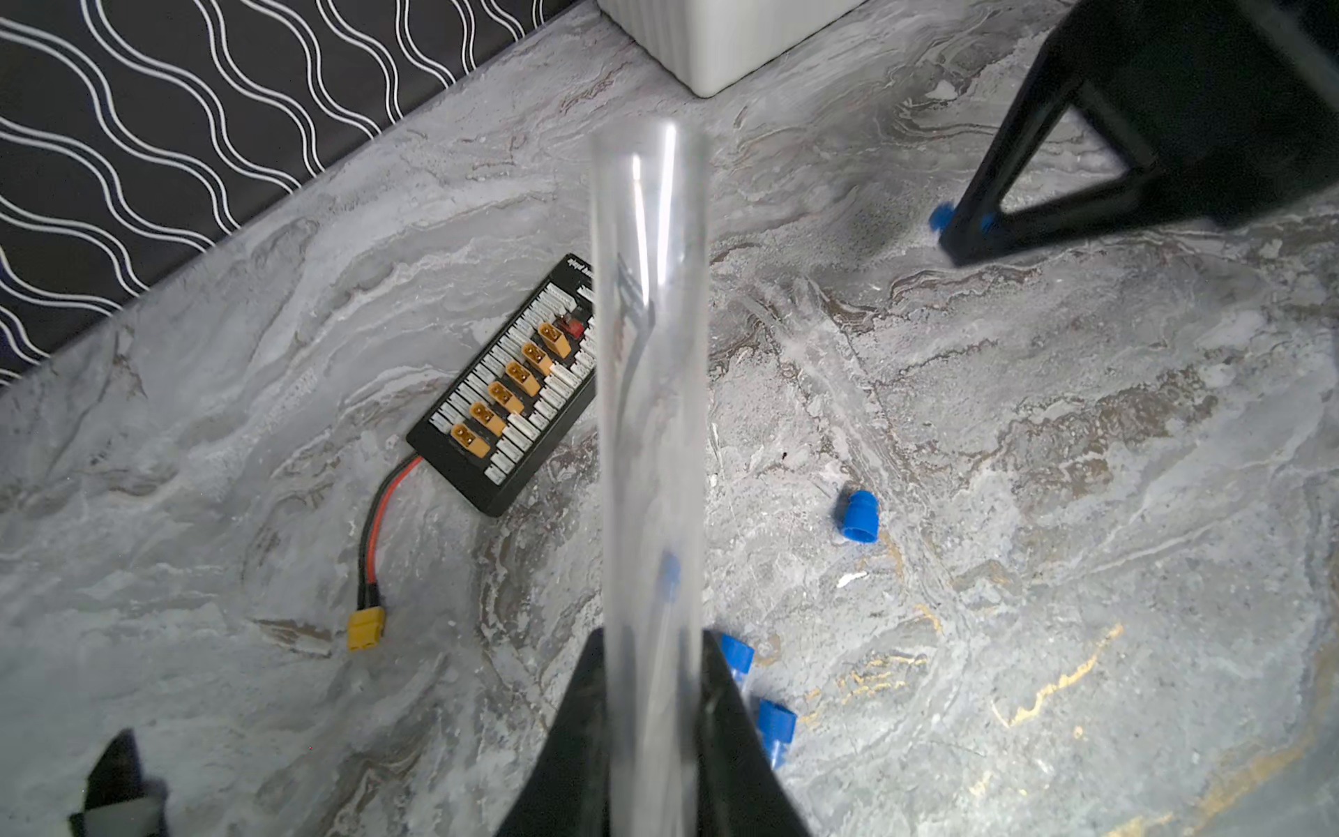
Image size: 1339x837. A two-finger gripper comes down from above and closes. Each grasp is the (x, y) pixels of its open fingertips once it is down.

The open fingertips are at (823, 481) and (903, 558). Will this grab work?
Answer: Yes

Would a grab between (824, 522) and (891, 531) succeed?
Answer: Yes

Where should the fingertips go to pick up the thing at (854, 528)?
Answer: [[818, 512], [898, 523]]

